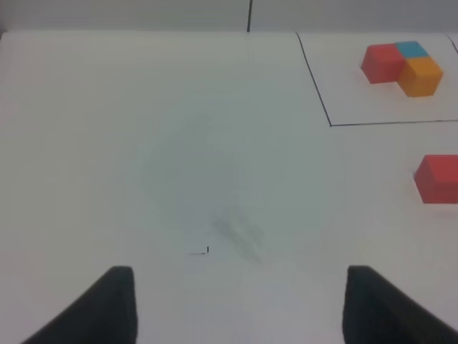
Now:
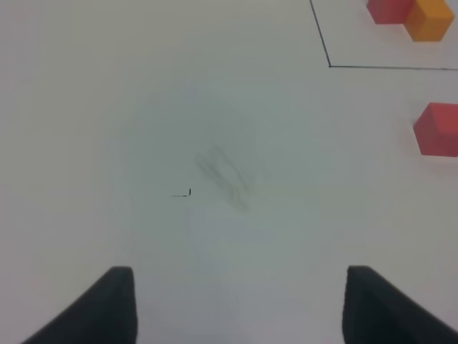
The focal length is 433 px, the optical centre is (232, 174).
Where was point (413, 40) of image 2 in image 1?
[408, 96]
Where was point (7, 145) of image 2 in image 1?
[42, 217]
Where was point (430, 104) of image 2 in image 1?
[425, 156]
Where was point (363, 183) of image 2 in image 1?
[370, 234]
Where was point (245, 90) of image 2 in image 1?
[254, 153]
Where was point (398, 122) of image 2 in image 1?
[399, 174]
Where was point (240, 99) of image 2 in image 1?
[249, 161]
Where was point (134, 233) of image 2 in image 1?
[159, 292]
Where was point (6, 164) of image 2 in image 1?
[41, 235]
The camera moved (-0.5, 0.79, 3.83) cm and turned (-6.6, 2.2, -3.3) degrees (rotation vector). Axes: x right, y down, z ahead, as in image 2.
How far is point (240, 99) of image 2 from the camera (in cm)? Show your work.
Match in image 1: (249, 161)
Lens distortion: small
Corrected for the turn = (249, 161) rotated by (6.6, -2.2, 3.3) degrees = (235, 111)
Shift in y = 111 - 99 = 12 px
Pixels from centre = 111 - 174 = -63 px
Depth = (focal length · move down - pixels from centre · move ahead) / shift = (433 · 0.79 - (-63) · 3.83) / 12 = (342.07 - (-241.29)) / 12 = 583.36 / 12 = 48.6 cm
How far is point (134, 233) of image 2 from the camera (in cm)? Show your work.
Match in image 1: (159, 292)
Lens distortion: small
Corrected for the turn = (159, 292) rotated by (6.6, -2.2, 3.3) degrees = (139, 236)
Shift in x = 139 - 134 = 5 px, too small to triangulate
Estimated depth ≈ 37.4 cm
